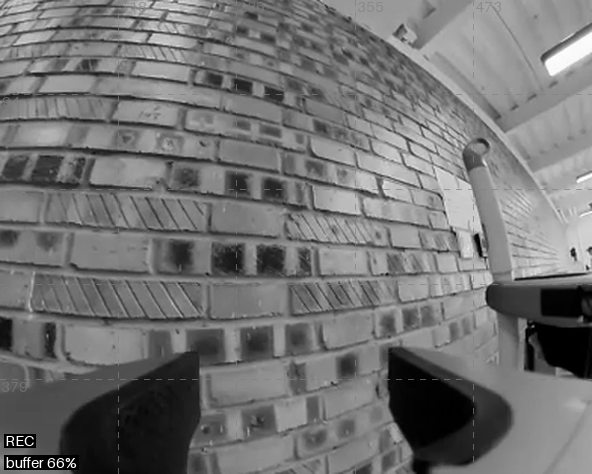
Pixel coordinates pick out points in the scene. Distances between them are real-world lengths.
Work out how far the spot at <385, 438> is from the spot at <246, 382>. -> 319 mm
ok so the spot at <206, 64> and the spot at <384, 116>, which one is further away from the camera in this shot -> The spot at <384, 116>
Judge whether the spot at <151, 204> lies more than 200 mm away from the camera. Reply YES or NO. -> YES
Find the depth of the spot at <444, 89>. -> 1073 mm
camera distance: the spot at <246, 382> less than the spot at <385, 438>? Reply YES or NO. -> YES
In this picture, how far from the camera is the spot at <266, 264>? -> 343 mm
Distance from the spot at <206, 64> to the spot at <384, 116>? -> 507 mm
